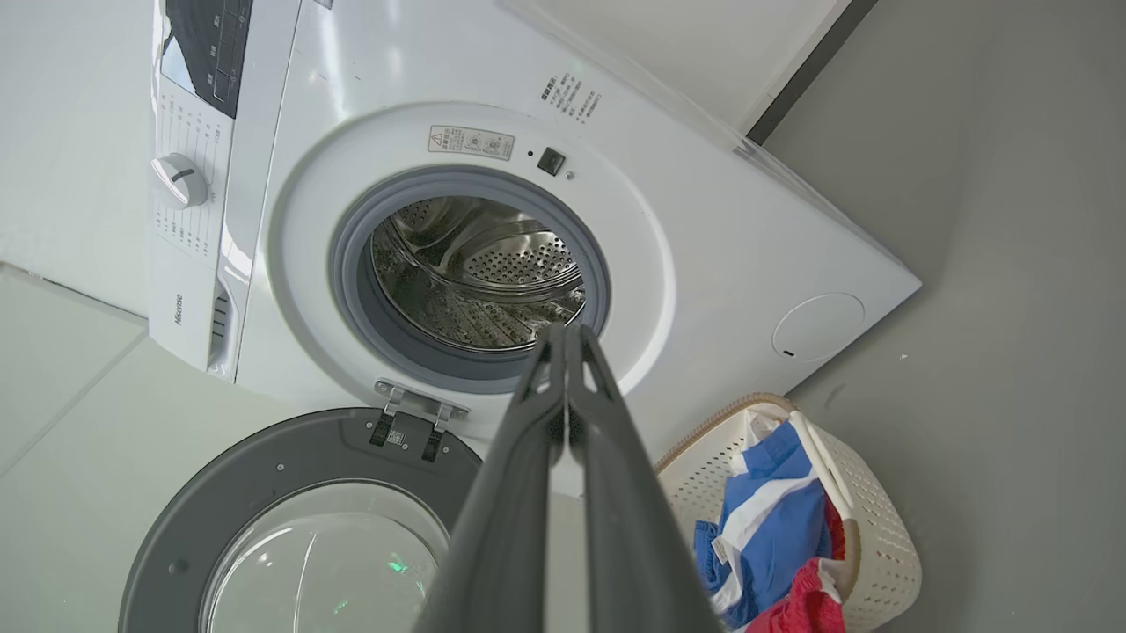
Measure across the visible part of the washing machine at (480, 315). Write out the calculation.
Real size: about 95.3 cm
Opposite edges: (149, 315), (884, 315)
Size in the image = 884 - 149 = 735 px
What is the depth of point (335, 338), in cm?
58.5
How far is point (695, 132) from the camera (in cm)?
39.6
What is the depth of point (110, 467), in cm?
94.6
